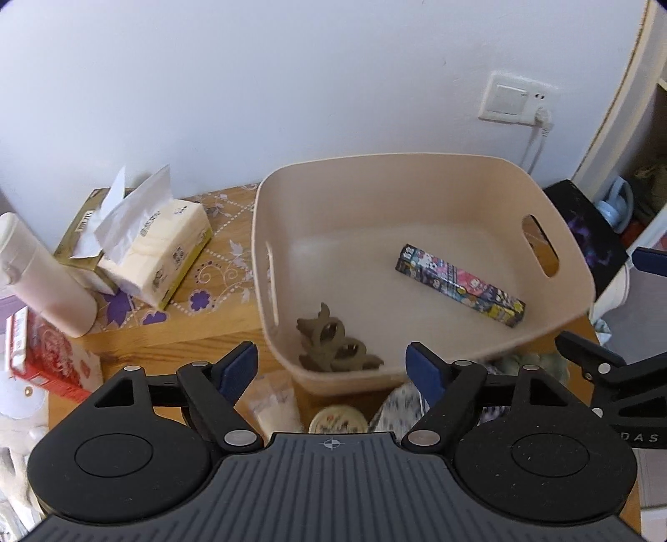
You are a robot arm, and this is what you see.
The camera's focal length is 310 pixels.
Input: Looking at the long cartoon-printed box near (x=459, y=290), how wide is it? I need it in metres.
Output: 0.034
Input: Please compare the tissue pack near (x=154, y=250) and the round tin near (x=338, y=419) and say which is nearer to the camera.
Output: round tin
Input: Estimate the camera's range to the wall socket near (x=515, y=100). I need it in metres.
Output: 0.384
